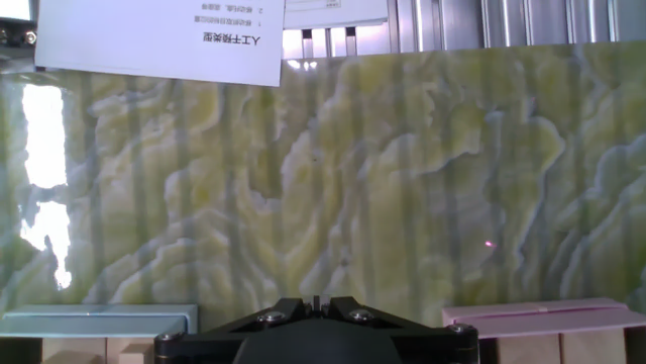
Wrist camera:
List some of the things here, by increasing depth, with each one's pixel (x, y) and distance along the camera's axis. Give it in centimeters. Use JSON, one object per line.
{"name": "pink box", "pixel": [533, 319], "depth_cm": 36.8}
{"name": "white paper sheet", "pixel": [239, 41], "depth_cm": 40.2}

